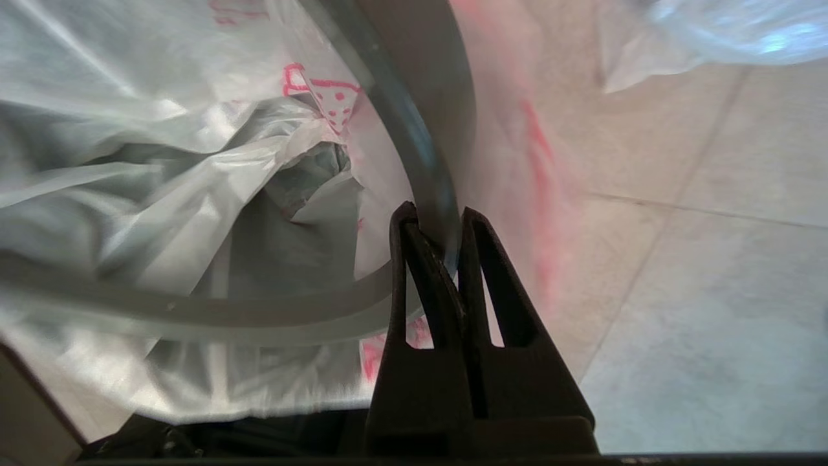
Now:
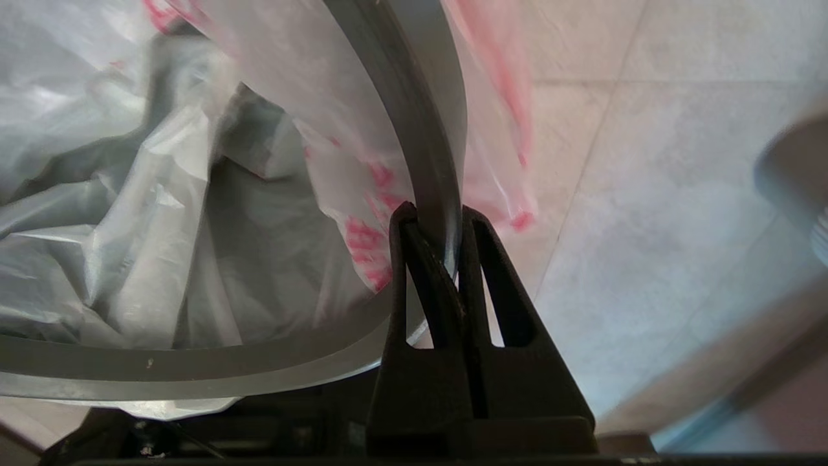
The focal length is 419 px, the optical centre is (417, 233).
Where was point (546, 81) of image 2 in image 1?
[601, 196]
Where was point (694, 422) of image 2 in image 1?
out of view
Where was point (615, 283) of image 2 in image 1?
[658, 403]
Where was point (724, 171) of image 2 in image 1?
[791, 310]
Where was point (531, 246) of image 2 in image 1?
[570, 347]
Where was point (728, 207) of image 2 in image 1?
[795, 348]
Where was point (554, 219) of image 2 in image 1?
[597, 325]
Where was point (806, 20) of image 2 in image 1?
out of view
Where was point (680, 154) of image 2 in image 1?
[739, 285]
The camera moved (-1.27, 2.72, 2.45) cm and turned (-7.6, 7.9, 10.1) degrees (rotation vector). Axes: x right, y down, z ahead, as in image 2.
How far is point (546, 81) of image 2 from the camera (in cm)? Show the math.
Same point in image 1: (601, 196)
Lens distortion: small
Without the rotation = (601, 196) rotated by (7.6, -7.9, -10.1) degrees = (526, 116)
Shift in y = 116 - 81 = 35 px
Pixels from centre = 116 - 233 = -117 px
Depth = (focal length * move down - pixels from centre * move ahead) / shift = (419 * 2.72 - (-117) * 2.45) / 35 = (1139.68 - (-286.65)) / 35 = 1426.33 / 35 = 40.8 cm
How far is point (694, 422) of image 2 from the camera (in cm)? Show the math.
Same point in image 1: out of view, so can't triangulate
Estimated depth ≈ 104.6 cm
